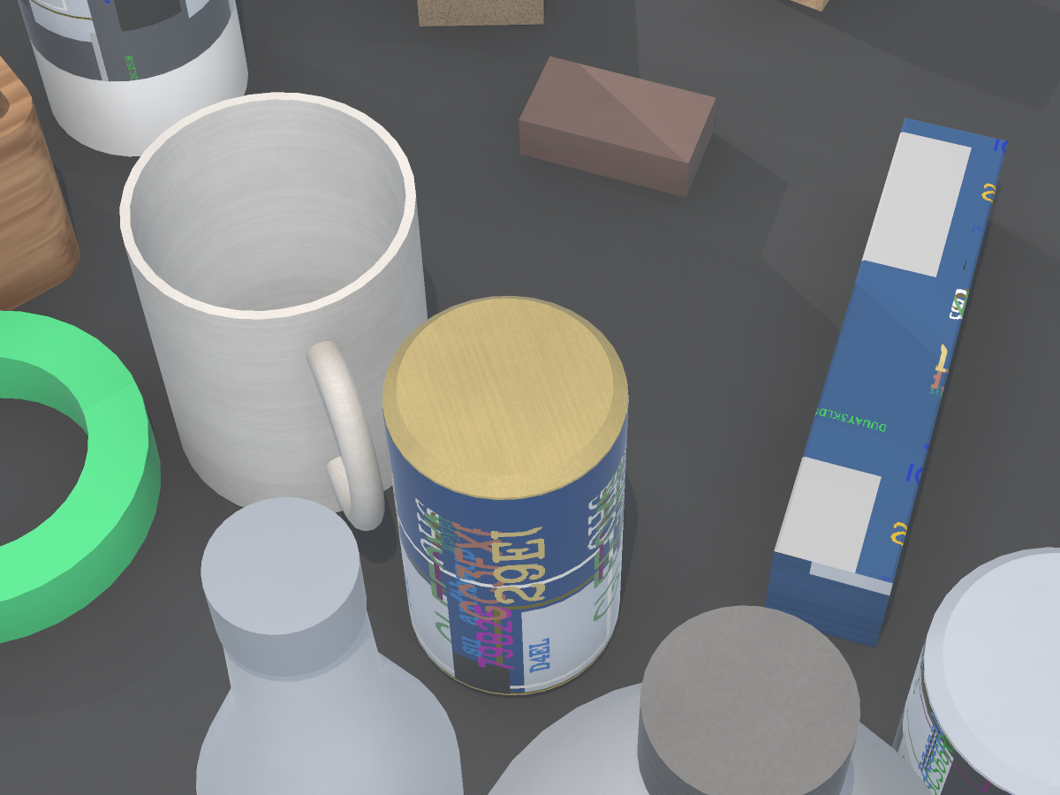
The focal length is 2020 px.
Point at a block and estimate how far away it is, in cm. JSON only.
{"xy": [617, 126], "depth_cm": 72.8}
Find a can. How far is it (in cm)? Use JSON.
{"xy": [509, 489], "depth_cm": 52.2}
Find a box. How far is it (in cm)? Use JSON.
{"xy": [885, 384], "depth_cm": 63.3}
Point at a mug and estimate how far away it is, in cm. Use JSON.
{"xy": [273, 244], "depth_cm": 67.3}
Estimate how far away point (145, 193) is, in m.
0.61
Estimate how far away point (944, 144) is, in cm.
68.9
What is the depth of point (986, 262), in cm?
71.4
